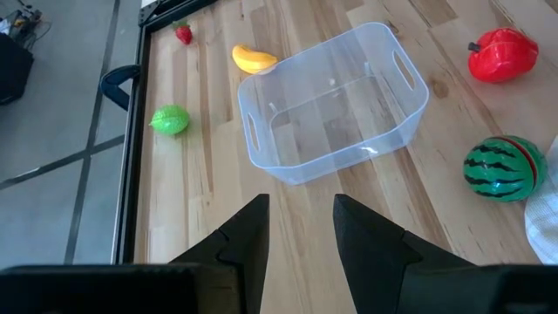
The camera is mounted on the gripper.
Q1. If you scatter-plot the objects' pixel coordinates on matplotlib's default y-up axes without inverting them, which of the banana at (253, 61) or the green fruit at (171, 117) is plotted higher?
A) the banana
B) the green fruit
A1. B

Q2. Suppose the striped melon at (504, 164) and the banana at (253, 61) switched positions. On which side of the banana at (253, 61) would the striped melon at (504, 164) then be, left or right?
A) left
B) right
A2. A

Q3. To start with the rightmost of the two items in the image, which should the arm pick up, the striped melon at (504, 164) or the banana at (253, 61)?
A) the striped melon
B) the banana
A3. A

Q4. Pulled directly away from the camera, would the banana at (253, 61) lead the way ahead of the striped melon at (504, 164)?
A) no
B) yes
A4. B

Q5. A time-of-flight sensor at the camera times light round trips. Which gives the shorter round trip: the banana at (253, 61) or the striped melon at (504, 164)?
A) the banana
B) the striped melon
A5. B

